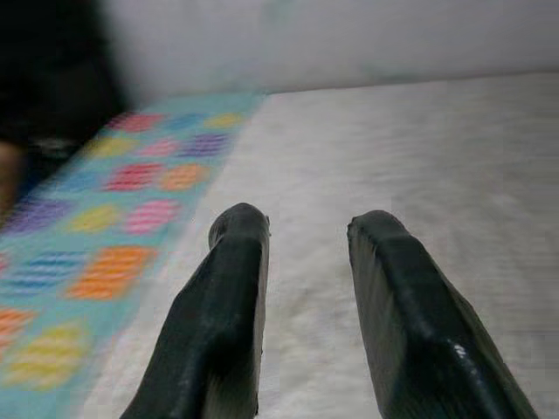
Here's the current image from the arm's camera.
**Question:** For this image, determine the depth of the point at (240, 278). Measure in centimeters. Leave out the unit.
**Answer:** 6.6

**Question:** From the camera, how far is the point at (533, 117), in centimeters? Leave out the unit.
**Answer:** 90.9

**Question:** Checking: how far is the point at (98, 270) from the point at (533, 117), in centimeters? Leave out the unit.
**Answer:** 109.2

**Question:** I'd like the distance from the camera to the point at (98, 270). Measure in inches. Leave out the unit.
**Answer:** 27.9

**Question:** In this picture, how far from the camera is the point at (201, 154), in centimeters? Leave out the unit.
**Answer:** 101.5

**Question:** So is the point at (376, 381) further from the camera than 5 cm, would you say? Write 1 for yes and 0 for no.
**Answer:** 1

